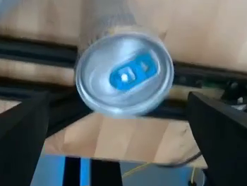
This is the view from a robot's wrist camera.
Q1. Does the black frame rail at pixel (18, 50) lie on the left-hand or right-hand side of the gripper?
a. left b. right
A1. a.

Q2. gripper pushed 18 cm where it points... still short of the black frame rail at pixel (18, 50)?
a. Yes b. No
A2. b.

